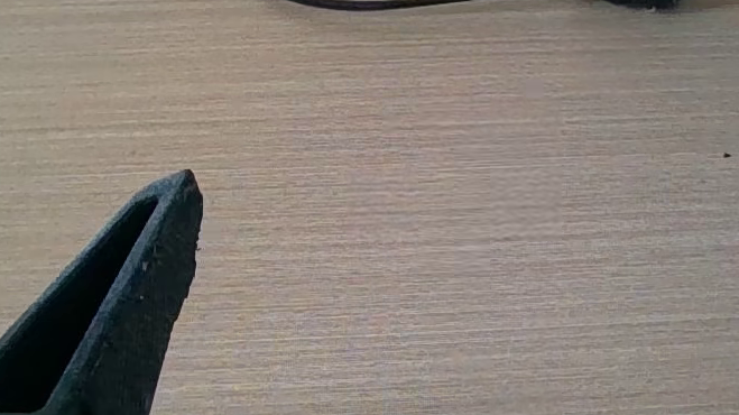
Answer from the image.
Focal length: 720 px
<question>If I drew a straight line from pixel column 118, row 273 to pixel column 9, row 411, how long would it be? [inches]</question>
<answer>0.9</answer>
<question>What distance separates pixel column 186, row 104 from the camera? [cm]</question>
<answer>26.4</answer>
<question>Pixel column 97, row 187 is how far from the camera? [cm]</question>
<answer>25.1</answer>
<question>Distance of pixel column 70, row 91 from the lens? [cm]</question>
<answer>27.0</answer>
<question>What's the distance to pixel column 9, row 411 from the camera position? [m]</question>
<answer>0.077</answer>
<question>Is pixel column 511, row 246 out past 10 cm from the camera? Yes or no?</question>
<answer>Yes</answer>
